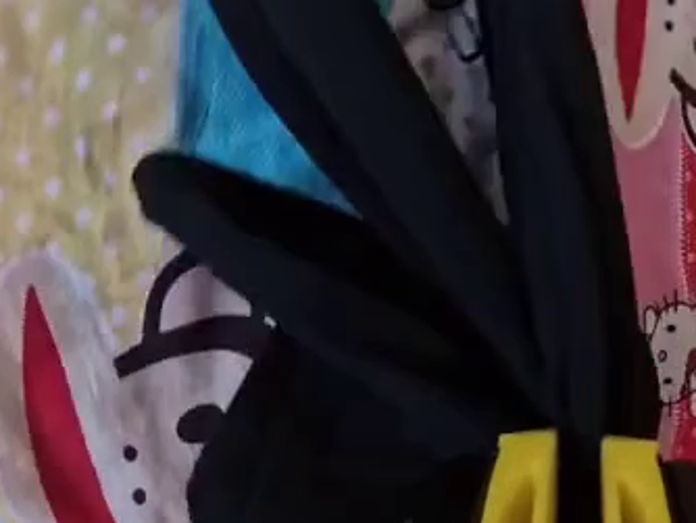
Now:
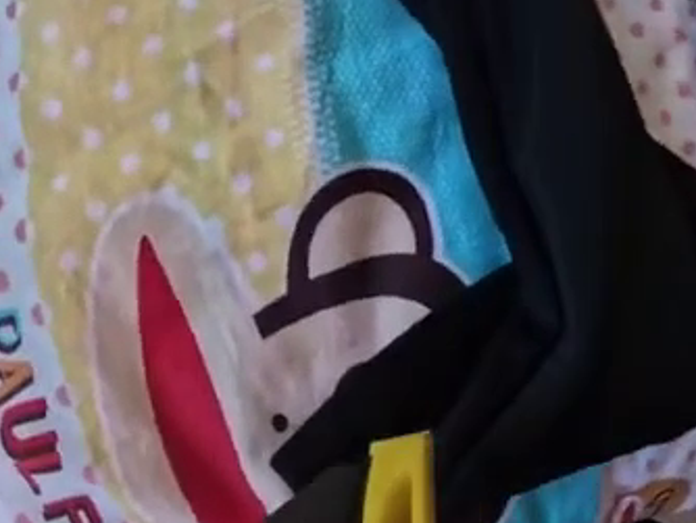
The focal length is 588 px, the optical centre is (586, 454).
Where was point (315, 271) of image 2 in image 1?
[166, 326]
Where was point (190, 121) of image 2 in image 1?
[75, 189]
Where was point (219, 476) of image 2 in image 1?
[79, 493]
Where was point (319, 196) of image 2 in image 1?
[173, 263]
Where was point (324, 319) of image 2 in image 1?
[170, 367]
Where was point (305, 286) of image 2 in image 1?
[156, 338]
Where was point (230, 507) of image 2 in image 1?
[86, 519]
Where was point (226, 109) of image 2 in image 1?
[104, 180]
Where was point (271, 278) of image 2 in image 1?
[130, 329]
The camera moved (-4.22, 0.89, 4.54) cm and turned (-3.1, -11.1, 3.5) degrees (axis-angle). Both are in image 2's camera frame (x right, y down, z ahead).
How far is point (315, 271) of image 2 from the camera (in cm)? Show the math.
In image 1: (166, 326)
Lens distortion: too large to triangulate
Depth by eye: about 19.3 cm
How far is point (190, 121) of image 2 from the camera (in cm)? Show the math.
In image 1: (75, 189)
Lens distortion: too large to triangulate
Depth by eye: about 15.4 cm
